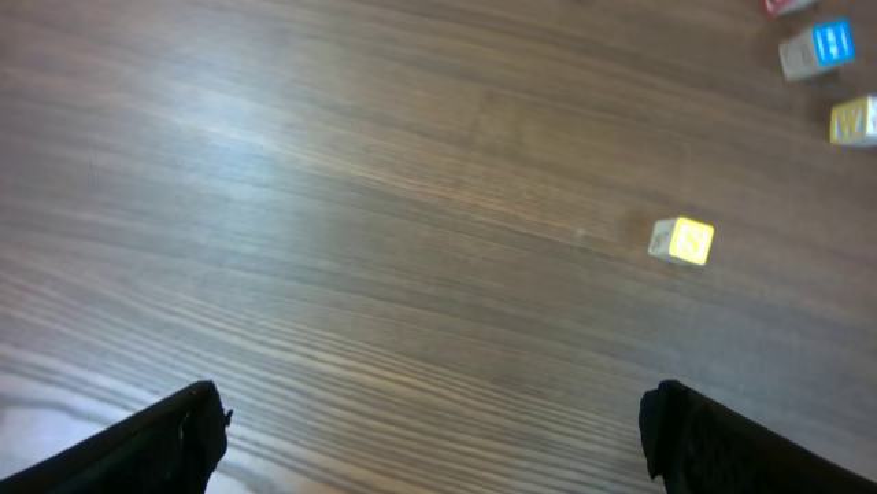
> L/R offset to the wooden cube @ [854, 115] from the tips? Report lengths in metres. Return JSON. Use signs: + is right.
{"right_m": 0.331}
> Robot self-check: advance 0.7 m in gripper direction; still short of the wooden cube @ [854, 115]? Return JSON.
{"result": false}
> vertical gripper-frame offset to the wooden cube @ [854, 115]? Report lengths in metres. Return JSON. Use signs: + is down.
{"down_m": -0.012}
